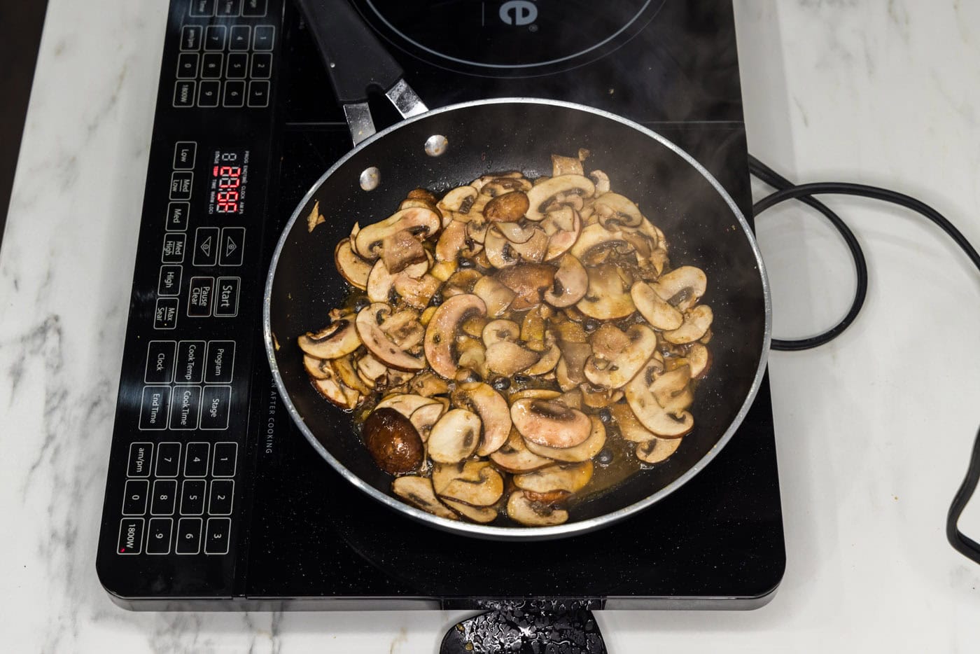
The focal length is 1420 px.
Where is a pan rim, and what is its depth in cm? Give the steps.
Pixel: (486, 529)
Endpoints: (267, 356), (768, 337)
Apparent size = sqrt((768 - 267)**2 + (356 - 337)**2) = 501 px
Actual size ~ 24.6 cm
Distance from the camera = focal length * actual size / apparent size = 1420 * 24.6 / 501 = 69.7 cm
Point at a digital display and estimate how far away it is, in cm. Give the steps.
Pixel: (228, 181)
Endpoints: (225, 213), (232, 150)
Apparent size = sqrt((232 - 225)**2 + (213 - 150)**2) = 63 px
Actual size ~ 3.6 cm
Distance from the camera = focal length * actual size / apparent size = 1420 * 3.6 / 63 = 81.1 cm
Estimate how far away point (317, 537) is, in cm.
73.8
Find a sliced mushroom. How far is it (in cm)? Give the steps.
Pixel: (449, 332)
Endpoints: (433, 370), (465, 293)
Apparent size = sqrt((465 - 433)**2 + (370 - 293)**2) = 83 px
Actual size ~ 4.6 cm
Distance from the camera = focal length * actual size / apparent size = 1420 * 4.6 / 83 = 78.7 cm
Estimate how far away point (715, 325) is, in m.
0.794
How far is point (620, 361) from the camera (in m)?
0.770
